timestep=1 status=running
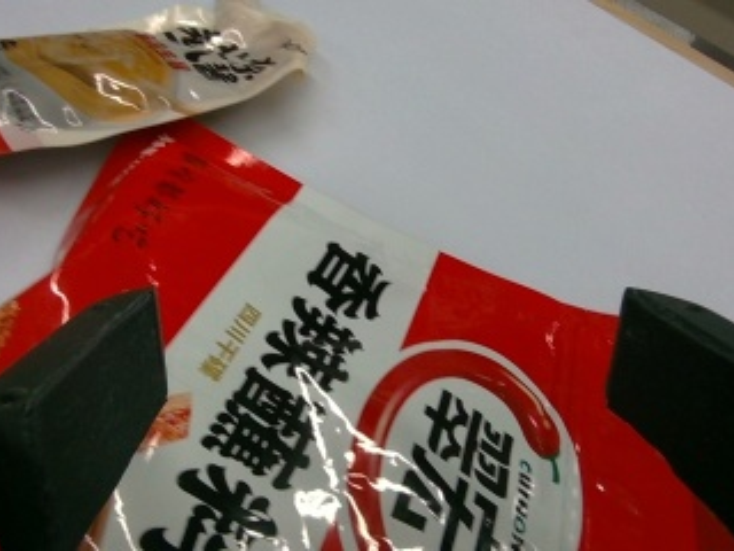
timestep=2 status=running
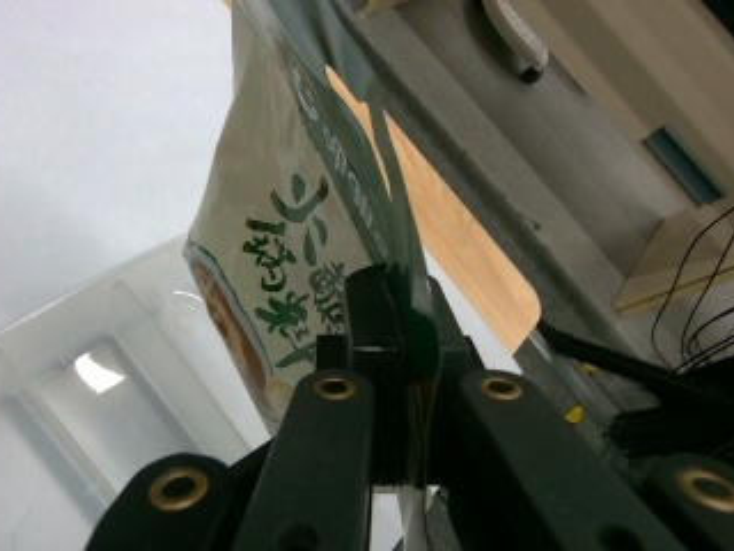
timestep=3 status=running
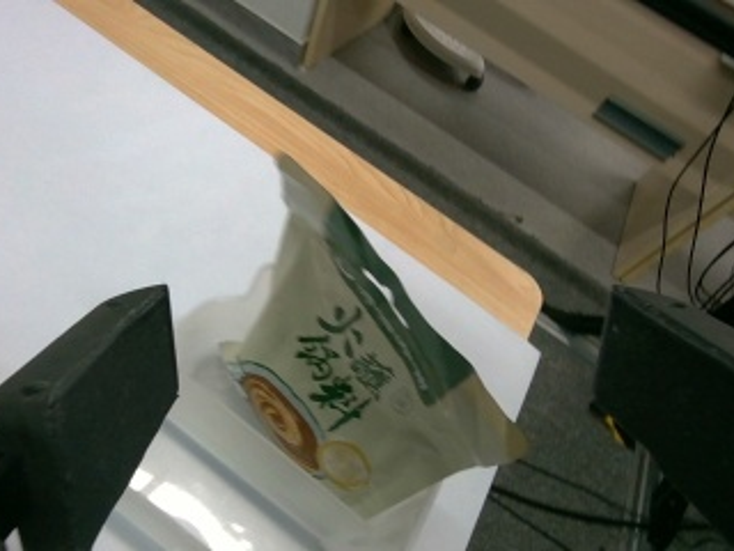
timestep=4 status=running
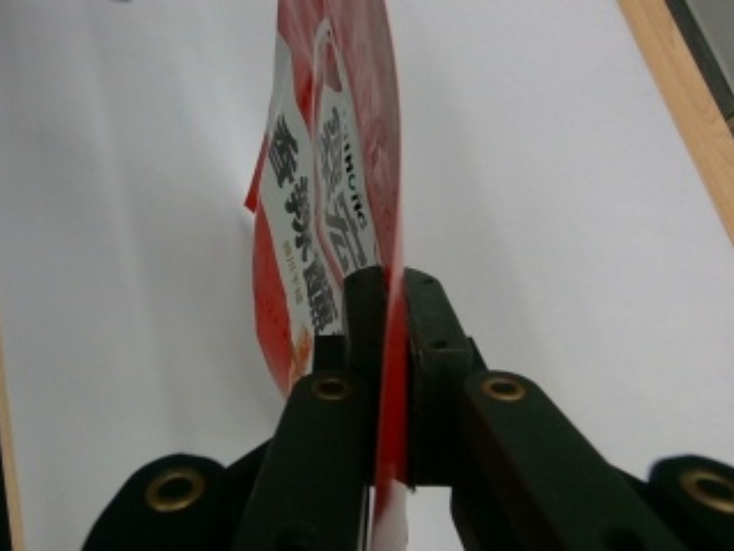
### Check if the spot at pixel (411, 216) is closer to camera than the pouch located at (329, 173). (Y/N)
N

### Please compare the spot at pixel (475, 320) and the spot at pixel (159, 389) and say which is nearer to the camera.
spot at pixel (159, 389)

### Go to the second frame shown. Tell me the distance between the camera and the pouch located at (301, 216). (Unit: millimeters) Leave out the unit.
131

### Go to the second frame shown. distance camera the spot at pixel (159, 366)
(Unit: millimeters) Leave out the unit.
261

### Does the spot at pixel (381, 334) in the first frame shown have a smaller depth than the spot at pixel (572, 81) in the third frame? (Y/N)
Y

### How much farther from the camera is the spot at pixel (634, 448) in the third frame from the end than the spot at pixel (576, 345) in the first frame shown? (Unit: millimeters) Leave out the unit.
1043

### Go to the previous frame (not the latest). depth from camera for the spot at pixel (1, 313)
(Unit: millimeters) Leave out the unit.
273

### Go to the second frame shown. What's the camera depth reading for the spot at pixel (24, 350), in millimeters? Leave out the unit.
210

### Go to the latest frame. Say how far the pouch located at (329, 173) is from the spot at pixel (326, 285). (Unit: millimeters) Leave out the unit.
34

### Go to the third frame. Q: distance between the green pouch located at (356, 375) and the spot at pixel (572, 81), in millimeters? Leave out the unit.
1250

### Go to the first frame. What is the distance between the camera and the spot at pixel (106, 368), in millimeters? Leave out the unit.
70

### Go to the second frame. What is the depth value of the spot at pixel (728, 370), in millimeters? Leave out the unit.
1051

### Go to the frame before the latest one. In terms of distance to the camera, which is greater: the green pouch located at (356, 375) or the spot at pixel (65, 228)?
spot at pixel (65, 228)

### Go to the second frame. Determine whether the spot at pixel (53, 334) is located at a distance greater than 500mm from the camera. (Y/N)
N

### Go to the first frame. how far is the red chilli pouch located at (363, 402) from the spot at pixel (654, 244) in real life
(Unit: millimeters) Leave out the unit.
167

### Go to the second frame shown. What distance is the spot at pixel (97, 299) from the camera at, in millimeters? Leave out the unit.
224

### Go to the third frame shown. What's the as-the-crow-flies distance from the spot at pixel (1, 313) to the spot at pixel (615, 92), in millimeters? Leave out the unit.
1313

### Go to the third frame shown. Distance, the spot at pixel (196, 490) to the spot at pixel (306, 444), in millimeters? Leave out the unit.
72

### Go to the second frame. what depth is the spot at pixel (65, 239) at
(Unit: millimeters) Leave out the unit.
264

